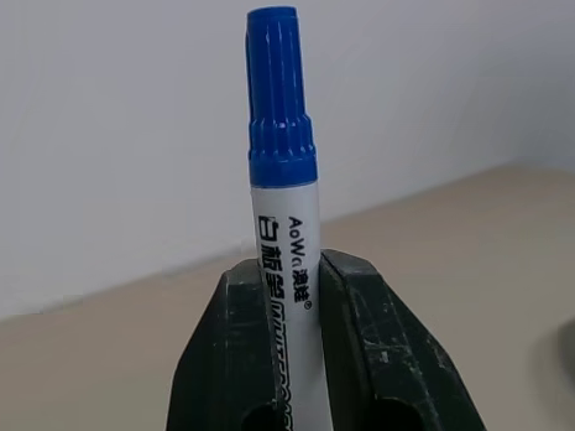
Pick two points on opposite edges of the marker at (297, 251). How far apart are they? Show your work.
Physical span ≈ 1.2 cm
Endpoints: (259, 254), (319, 250)
Apparent span = √((319 - 259)² + (254 - 250)²) = 60 px
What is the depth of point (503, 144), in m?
0.826
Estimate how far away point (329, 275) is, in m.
0.088
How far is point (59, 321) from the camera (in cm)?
49.8
